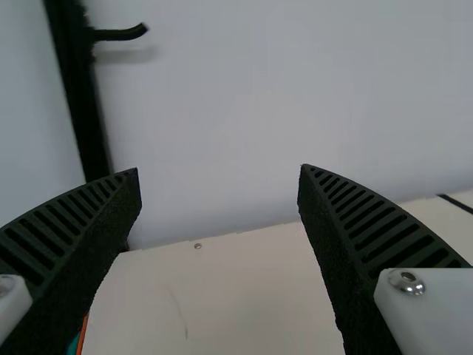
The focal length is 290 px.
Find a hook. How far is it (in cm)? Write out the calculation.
Location: (122, 34)
Opposite edges: (89, 35), (148, 30)
Span in the image = √((148 − 89)² + (35 − 30)²) = 59 px
True span ≈ 9.1 cm
Depth = focal length × true span / span in the image = 290 × 9.1 / 59 = 44.7 cm
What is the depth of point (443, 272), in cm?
6.7
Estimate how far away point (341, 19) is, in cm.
55.6
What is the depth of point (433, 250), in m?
0.08
